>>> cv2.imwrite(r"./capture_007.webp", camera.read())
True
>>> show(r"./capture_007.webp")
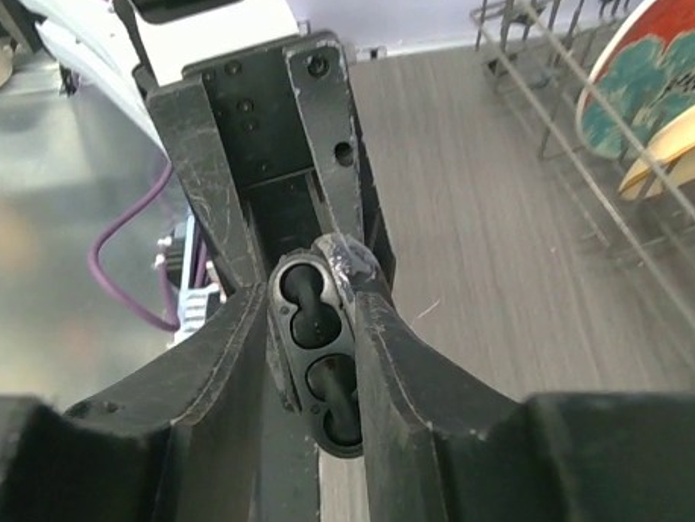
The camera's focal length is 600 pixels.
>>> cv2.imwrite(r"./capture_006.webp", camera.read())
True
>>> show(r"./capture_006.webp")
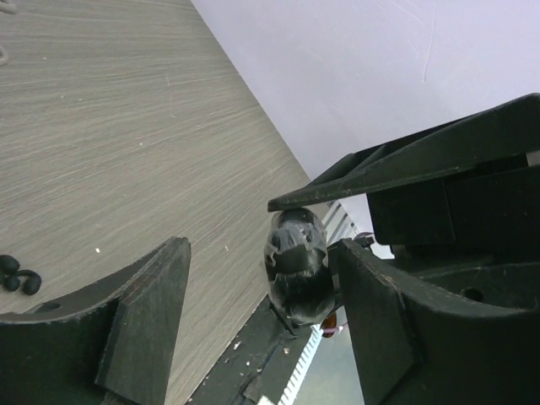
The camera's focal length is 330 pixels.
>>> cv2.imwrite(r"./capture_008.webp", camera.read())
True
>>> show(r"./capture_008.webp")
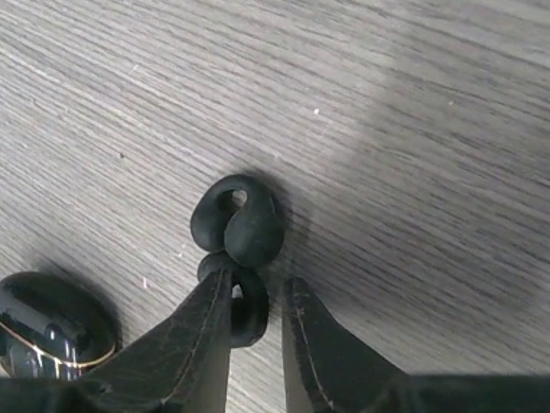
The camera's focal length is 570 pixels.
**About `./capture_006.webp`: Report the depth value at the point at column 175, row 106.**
55.2 cm

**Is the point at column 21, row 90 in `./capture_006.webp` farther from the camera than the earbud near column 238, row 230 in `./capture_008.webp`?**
yes

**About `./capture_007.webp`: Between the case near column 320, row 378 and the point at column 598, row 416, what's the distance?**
15.7 cm

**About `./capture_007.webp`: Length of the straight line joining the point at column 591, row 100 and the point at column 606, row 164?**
14.5 cm

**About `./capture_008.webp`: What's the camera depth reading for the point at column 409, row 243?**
12.9 cm

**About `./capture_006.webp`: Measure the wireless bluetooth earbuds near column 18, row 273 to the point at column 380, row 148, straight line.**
31.9 cm

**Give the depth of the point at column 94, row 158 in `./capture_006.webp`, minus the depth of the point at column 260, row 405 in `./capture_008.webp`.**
23.4 cm

